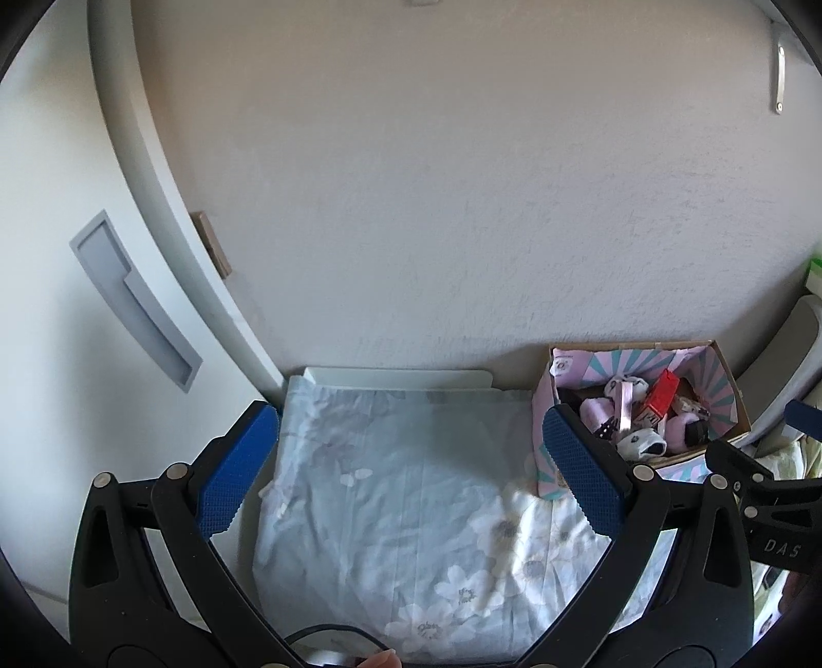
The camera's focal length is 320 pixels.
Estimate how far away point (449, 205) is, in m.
0.274
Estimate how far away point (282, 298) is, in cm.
38.5
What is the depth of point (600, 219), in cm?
26.3
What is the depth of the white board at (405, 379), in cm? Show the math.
Actual span ≈ 30.3 cm
Endpoints: (303, 377), (492, 381)
Apparent span = √((492 − 303)² + (381 − 377)²) = 189 px
Depth = focal length × actual span / apparent span = 320 × 30.3 / 189 = 51.3 cm
